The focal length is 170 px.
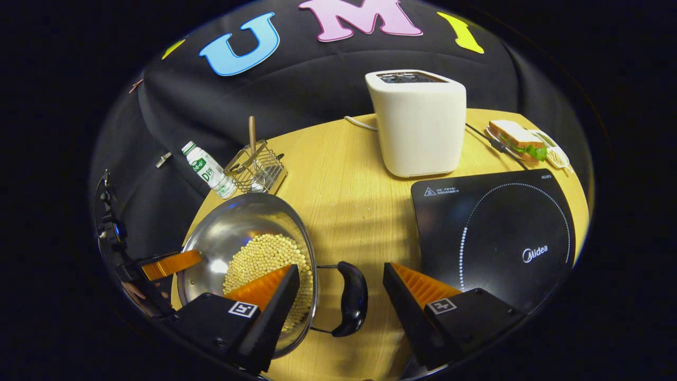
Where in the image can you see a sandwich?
[521, 141]

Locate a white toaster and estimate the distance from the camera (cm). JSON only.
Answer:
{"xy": [420, 122], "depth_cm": 17.2}

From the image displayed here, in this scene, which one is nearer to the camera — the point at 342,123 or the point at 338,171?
the point at 338,171

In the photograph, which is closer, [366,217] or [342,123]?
[366,217]

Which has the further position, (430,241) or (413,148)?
(413,148)

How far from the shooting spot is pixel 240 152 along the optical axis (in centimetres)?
32.7

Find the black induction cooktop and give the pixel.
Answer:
[497,233]

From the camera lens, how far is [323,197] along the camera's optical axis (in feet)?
0.97

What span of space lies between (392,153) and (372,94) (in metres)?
0.10

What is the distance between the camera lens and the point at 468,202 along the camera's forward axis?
5.89 inches

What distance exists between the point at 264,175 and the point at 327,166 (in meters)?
0.14

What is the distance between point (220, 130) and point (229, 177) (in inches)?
15.89

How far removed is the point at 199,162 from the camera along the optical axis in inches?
11.58

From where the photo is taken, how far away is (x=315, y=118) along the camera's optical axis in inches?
22.95

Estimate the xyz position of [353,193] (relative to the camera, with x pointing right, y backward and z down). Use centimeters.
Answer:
(2.3, -28.2, -0.3)

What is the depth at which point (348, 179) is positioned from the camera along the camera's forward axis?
30.8cm

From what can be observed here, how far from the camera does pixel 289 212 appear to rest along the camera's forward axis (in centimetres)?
18.7

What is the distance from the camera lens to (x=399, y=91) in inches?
5.81

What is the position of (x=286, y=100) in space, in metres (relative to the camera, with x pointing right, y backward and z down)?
(-0.192, -0.512, -0.390)

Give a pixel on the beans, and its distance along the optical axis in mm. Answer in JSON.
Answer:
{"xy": [264, 254], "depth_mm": 234}

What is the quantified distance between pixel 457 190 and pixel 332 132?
0.39 m

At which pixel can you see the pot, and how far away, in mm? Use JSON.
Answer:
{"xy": [237, 221], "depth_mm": 250}
